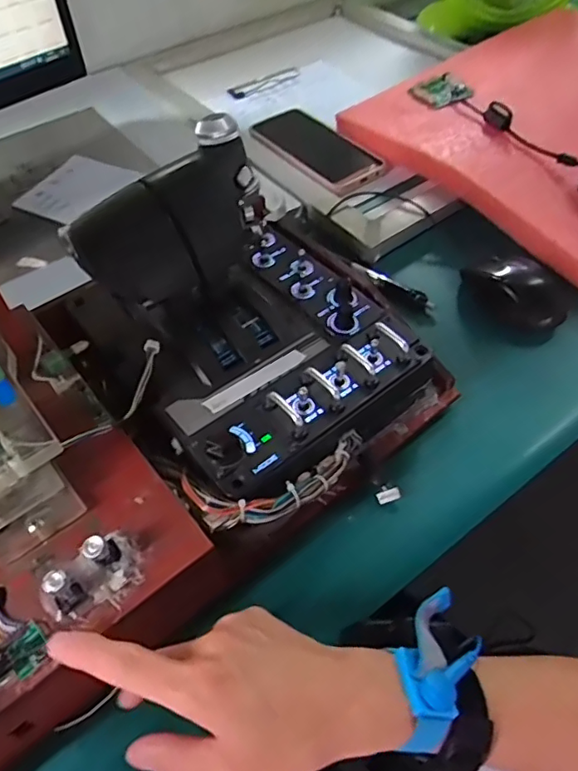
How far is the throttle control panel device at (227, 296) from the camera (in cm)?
39.6
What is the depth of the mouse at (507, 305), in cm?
50.2
